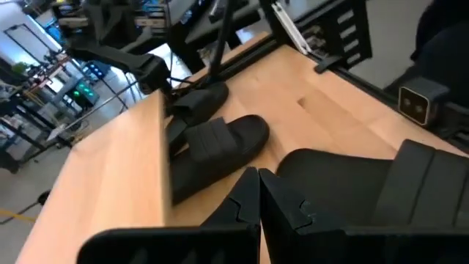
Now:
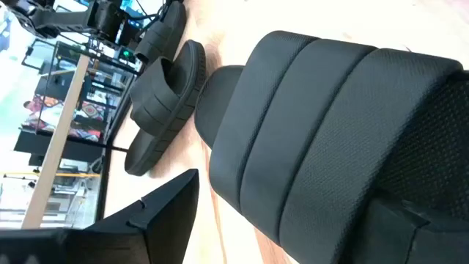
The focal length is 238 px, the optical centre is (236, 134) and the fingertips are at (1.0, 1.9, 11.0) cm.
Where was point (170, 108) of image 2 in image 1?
[230, 158]
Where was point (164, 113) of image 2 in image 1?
[223, 160]
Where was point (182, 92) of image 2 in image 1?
[245, 149]
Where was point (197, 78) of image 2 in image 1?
[261, 144]
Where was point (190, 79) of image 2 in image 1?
[255, 143]
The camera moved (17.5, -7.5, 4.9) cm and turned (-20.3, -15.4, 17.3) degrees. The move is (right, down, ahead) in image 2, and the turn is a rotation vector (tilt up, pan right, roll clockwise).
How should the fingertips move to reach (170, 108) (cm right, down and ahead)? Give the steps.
Match in image 1: (230, 158)
Lens distortion: small
Without the rotation = (230, 158) rotated by (20.3, 15.4, -17.3) degrees = (290, 63)
Shift in x = 290 − 170 = 120 px
Pixels from centre = 290 − 236 = 54 px
Depth = (focal length × move right − pixels from centre × move ahead) ÷ shift = (238 × 17.5 − 54 × 4.9) ÷ 120 = (4165 − 264.6) ÷ 120 = 3900.4 ÷ 120 = 32.5 cm
Right of the camera = (x − centre x) × depth ÷ focal length = (170 − 236) × 32.5 ÷ 238 = -9.0 cm
Down from the camera = (y − centre y) × depth ÷ focal length = (108 − 134) × 32.5 ÷ 238 = -3.6 cm
Offset = (right, down, depth) − fingertips = (-9.0, -3.6, 32.5) − (1.0, 1.9, 11.0) = (-10.0, -5.5, 21.5) cm
Would closing now pinch that exact spot? no
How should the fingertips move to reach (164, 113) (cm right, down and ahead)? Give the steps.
Match in image 1: (223, 160)
Lens distortion: small
Without the rotation = (223, 160) rotated by (20.3, 15.4, -17.3) degrees = (283, 68)
Shift in x = 283 − 164 = 119 px
Pixels from centre = 283 − 236 = 47 px
Depth = (focal length × move right − pixels from centre × move ahead) ÷ shift = (238 × 17.5 − 47 × 4.9) ÷ 119 = (4165 − 230.3) ÷ 119 = 3934.7 ÷ 119 = 33.1 cm
Right of the camera = (x − centre x) × depth ÷ focal length = (164 − 236) × 33.1 ÷ 238 = -10.0 cm
Down from the camera = (y − centre y) × depth ÷ focal length = (113 − 134) × 33.1 ÷ 238 = -2.9 cm
Offset = (right, down, depth) − fingertips = (-10.0, -2.9, 33.1) − (1.0, 1.9, 11.0) = (-11.0, -4.8, 22.1) cm
Would closing now pinch that exact spot? no
